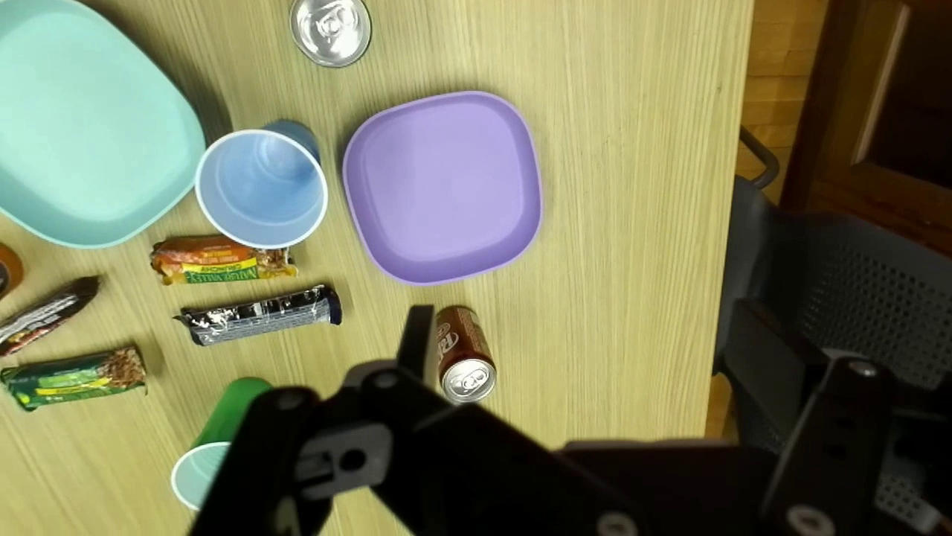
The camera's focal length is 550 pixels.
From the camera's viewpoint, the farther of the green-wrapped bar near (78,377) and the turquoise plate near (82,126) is the green-wrapped bar.
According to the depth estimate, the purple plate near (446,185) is 54.6 cm from the camera.
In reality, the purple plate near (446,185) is 18.8 cm wide.
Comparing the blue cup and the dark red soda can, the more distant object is the dark red soda can.
